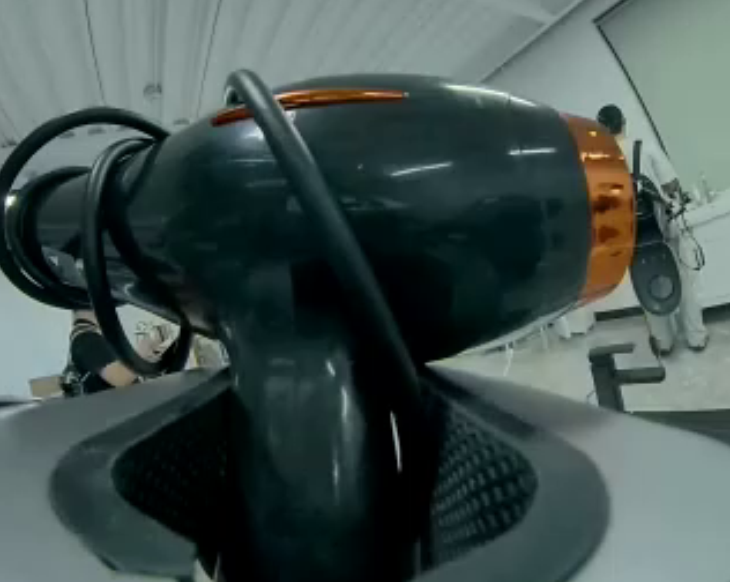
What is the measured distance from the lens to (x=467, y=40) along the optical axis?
266.2 centimetres

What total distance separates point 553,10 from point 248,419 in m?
3.649

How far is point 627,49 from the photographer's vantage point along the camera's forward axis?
7.148 feet

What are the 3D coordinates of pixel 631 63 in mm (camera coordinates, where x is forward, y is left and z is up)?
(2211, -2391, 1775)

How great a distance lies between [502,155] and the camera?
0.213 feet

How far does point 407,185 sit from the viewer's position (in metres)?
0.064

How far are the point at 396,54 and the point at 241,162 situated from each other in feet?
10.675

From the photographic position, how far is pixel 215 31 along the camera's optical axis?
1624 mm

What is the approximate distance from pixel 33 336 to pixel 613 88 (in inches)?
255.26

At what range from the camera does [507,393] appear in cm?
8.1

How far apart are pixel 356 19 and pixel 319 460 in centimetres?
269.6

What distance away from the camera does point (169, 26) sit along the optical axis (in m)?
1.438

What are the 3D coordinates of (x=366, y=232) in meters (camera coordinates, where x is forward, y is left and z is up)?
(0.066, 0.000, 0.011)

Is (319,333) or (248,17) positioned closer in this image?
(319,333)

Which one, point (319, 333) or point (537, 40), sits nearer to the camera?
point (319, 333)

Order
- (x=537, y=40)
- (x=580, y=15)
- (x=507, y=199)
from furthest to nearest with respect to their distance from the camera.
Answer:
(x=537, y=40)
(x=580, y=15)
(x=507, y=199)

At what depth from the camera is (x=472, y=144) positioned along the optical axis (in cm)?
6.4

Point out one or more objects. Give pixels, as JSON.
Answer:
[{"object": "handle", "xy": [294, 497]}]
